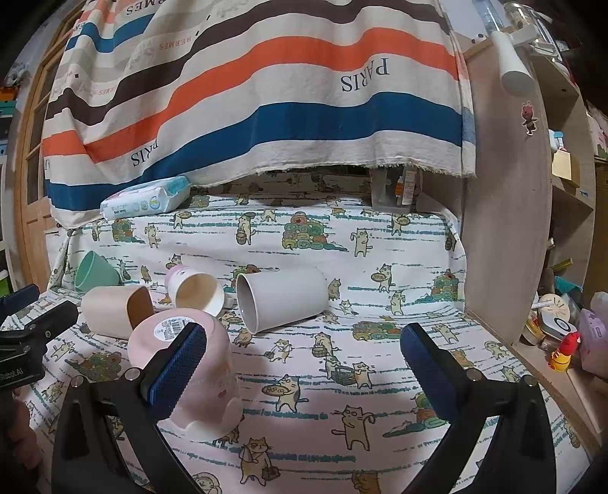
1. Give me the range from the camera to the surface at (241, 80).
0.324m
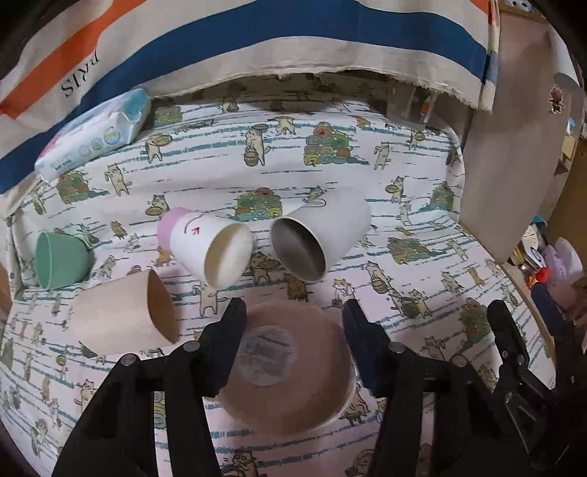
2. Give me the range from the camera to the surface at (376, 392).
0.063m
